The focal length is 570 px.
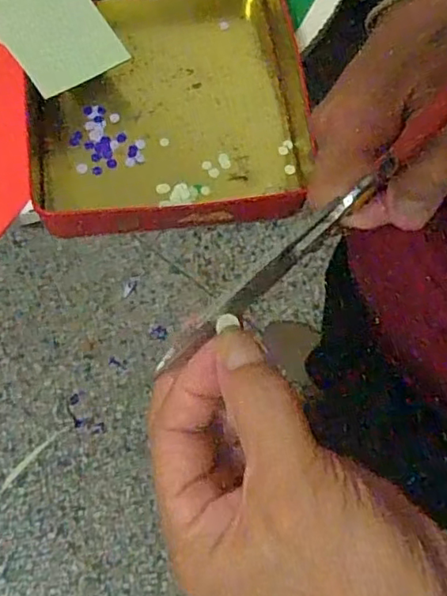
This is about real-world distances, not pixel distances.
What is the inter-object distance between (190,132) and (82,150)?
4.03 inches

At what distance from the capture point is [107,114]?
513mm

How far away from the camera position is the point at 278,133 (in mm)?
531

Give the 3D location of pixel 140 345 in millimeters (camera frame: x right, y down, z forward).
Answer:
(-172, 89, 1178)

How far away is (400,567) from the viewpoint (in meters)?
0.200

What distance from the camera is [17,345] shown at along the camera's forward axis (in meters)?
1.156

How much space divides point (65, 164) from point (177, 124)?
112 mm

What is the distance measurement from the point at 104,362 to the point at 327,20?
80.4 centimetres

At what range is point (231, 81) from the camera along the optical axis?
54.1 cm

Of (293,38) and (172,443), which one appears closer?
(172,443)

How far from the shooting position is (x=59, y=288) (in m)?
1.188

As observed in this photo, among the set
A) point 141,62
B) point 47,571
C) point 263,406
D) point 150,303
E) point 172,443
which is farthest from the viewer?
point 150,303

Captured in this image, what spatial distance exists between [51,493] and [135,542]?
0.175 meters

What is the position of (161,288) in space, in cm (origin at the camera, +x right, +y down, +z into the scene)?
(-13.3, -2.6, 120.9)

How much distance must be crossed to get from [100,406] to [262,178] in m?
0.758

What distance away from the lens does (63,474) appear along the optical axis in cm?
111.2

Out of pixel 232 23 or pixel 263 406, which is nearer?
pixel 263 406

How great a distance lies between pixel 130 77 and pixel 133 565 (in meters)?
0.881

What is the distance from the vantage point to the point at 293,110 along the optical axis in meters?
0.539

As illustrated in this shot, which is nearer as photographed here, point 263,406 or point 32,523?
point 263,406

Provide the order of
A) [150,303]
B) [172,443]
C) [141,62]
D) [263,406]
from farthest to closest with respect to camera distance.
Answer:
[150,303] > [141,62] > [172,443] > [263,406]

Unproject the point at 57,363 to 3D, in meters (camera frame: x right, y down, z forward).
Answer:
(-0.336, 0.124, 1.157)

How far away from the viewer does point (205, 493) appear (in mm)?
218
